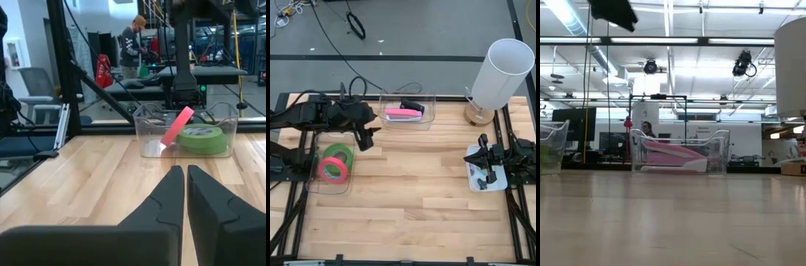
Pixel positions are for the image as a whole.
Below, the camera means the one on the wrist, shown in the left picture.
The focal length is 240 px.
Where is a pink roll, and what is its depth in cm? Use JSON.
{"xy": [177, 126], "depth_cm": 57.2}
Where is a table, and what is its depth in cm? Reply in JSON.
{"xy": [98, 184], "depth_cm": 48.4}
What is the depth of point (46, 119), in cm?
207.3
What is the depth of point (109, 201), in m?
0.43
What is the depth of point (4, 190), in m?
0.47
